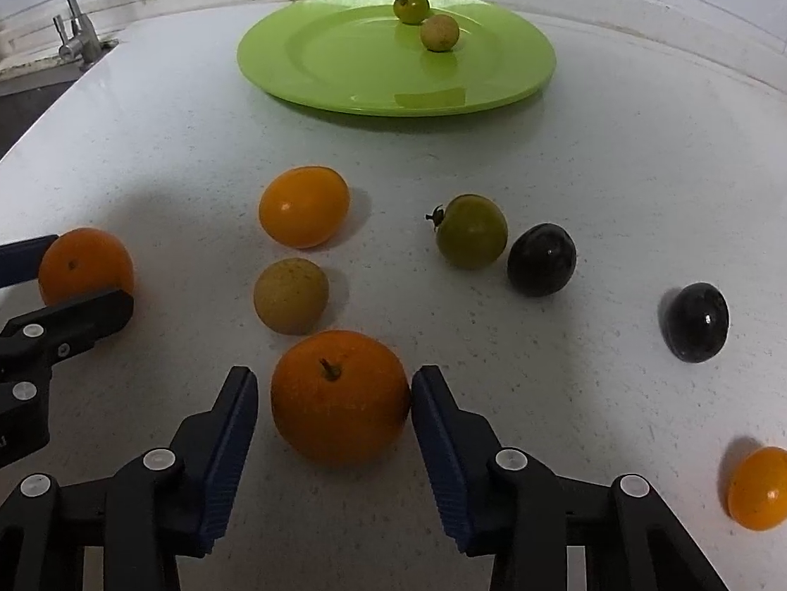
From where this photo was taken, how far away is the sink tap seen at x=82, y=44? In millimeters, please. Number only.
367

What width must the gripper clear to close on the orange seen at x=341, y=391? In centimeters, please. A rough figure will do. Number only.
4

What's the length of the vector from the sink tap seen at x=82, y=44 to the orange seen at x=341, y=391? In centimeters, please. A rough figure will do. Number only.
46

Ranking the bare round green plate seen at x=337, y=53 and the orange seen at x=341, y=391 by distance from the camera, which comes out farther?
bare round green plate

